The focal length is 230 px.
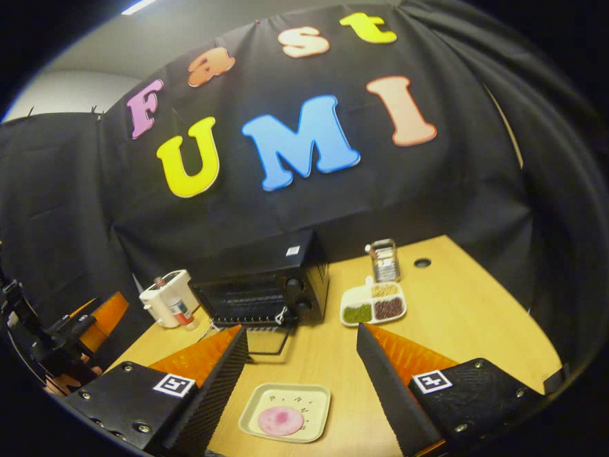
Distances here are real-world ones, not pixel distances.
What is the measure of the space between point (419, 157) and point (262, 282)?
660 millimetres

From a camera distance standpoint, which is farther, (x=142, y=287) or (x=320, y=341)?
(x=142, y=287)

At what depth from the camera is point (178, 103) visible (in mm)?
726

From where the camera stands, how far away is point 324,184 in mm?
728

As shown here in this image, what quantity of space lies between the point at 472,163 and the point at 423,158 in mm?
213

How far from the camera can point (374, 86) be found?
60.0 cm

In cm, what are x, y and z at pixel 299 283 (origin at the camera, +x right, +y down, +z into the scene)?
(-1.1, 13.4, 46.4)

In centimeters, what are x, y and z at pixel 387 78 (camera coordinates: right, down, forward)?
(29.8, -61.5, 58.4)

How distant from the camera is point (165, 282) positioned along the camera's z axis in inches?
24.23

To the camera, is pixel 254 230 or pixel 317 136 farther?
pixel 254 230

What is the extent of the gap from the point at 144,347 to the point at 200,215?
630 mm

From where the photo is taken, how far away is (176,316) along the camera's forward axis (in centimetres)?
56.9

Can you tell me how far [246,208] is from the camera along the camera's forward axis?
0.794 m

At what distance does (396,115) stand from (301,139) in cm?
34.7

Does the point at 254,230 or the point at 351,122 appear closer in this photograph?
the point at 351,122

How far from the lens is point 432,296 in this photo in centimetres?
45.4

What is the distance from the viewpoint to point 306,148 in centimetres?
69.5
